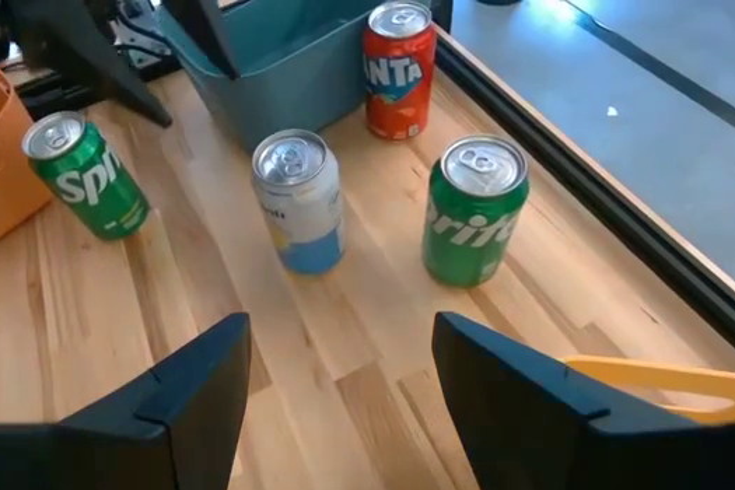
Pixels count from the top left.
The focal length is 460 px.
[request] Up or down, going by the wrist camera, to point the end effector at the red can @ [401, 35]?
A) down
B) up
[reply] B)
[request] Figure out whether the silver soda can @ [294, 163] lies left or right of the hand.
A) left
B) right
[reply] A)
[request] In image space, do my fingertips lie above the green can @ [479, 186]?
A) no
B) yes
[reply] A)
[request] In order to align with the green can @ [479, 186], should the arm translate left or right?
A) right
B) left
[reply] A)
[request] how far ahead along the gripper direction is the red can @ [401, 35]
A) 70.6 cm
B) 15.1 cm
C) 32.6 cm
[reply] C)
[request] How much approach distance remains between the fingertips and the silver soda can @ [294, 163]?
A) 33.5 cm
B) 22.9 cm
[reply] B)
